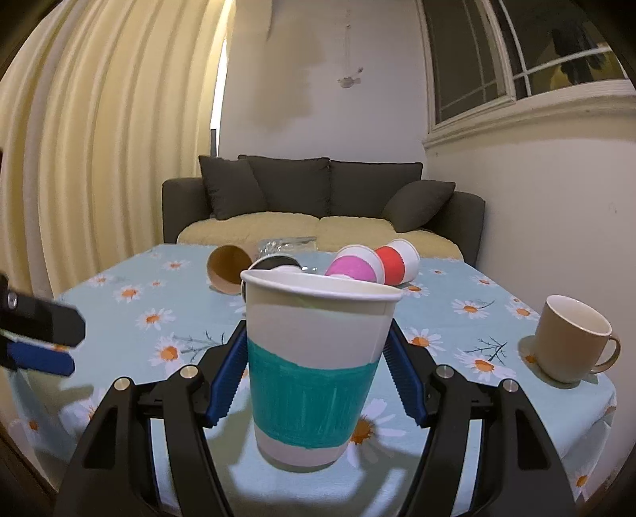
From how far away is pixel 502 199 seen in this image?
680 millimetres

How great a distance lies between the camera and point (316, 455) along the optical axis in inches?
3.45

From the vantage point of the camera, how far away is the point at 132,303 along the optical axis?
0.258m

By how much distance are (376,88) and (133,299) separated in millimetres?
1648

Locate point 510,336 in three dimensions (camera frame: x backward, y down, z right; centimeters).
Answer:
(-22.5, 9.6, 24.3)

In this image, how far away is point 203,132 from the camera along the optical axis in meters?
1.385

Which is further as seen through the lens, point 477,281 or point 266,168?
point 266,168

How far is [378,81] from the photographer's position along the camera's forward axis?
4.093 feet

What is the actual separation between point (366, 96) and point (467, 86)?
2.215 ft

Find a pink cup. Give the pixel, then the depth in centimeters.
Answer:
(356,266), 27.5 centimeters

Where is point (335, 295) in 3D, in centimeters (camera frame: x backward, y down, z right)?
(-7.5, 1.2, 0.5)

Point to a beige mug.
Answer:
(572, 338)

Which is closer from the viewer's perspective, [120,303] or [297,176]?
[120,303]

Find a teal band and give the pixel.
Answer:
(313,373)

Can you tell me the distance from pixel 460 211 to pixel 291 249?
0.815 metres

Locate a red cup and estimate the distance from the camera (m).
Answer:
[397, 260], 0.340 m

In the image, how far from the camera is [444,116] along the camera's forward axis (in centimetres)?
108.2

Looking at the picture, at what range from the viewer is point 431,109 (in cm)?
120.7

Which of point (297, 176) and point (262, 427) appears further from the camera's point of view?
point (297, 176)

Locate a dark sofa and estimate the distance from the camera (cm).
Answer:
[318,191], 130.8 cm

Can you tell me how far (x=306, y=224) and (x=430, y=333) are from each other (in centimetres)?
84.9

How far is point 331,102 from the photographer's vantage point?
1.316m

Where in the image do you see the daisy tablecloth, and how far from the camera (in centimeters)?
(119, 318), 21.9 centimeters
